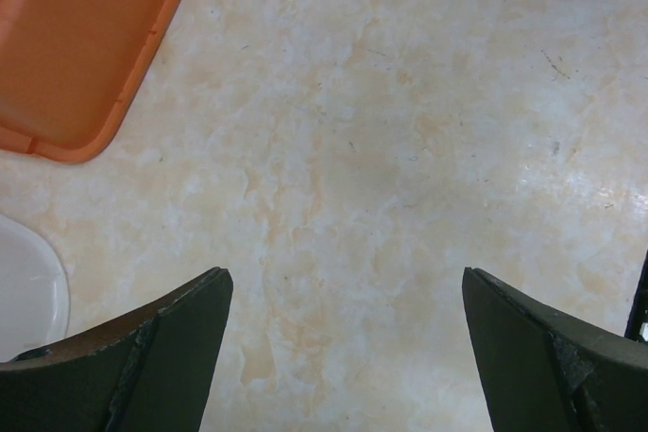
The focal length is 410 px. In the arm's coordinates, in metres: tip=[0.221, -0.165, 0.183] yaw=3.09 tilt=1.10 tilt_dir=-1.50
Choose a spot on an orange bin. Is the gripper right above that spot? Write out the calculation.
Orange bin: pixel (44, 60)
Where the gripper would land: (396, 298)
Gap right in the picture ~ -0.270 m
Gap up in the picture ~ 0.190 m
Picture right, in the arm's axes = (cos(yaw), sin(yaw)) = (cos(3.09), sin(3.09)) = (-0.999, 0.052)
Picture up, in the arm's axes = (-sin(yaw), cos(yaw)) = (-0.052, -0.999)
Move = gap right * picture right + gap up * picture up = -0.270 * (-0.999, 0.052) + 0.190 * (-0.052, -0.999) = (0.260, -0.204) m
Target = tip + move = (0.221, -0.165) + (0.260, -0.204) = (0.481, -0.369) m
Distance to move = sqrt(0.260**2 + (-0.204)**2) = 0.330 m
Lined up (within 0.02 m)? 0.330 >= 0.02, so no
